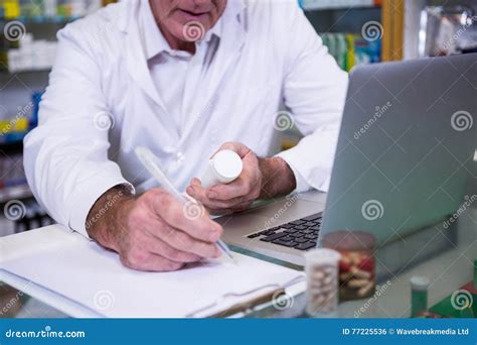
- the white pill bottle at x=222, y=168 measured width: 1.5 inches
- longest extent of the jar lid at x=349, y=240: 2.2 inches
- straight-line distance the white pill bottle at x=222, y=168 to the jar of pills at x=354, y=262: 8.3 inches
